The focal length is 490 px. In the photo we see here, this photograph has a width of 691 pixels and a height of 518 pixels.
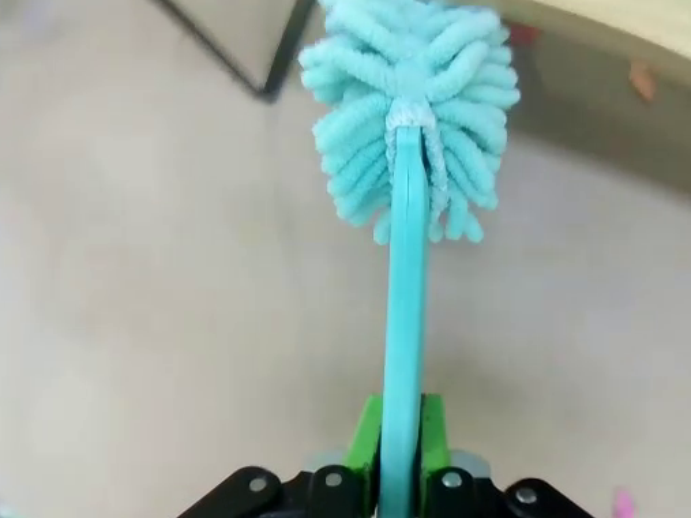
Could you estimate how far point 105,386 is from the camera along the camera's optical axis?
1.052ft

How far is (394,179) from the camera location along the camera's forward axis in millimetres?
125

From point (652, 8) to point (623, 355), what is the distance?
8.14 inches

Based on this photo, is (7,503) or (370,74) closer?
(370,74)

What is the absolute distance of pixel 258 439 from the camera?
0.965 ft

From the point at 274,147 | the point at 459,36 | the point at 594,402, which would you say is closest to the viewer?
the point at 459,36

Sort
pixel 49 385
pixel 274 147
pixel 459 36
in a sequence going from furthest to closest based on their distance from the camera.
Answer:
pixel 49 385 → pixel 274 147 → pixel 459 36

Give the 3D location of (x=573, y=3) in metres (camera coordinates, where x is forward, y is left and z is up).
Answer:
(0.113, -0.062, 0.072)

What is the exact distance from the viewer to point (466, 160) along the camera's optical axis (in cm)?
13.6

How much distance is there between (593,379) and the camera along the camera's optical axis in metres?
0.255

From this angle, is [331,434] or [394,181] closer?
[394,181]

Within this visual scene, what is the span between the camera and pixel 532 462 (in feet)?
0.849

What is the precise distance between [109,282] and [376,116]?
0.268 meters

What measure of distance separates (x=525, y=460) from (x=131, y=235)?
29.6 cm

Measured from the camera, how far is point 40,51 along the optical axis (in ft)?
1.181

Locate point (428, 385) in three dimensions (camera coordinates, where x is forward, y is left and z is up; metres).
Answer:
(0.275, -0.048, -0.073)

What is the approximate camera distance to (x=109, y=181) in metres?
0.330

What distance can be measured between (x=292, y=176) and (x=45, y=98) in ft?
0.811

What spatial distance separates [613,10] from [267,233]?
23.2 centimetres

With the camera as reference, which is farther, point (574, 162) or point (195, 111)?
point (195, 111)

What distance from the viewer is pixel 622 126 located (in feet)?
0.848

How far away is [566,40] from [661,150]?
0.091 m

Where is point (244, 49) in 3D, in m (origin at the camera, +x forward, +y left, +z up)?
(0.312, 0.070, 0.143)
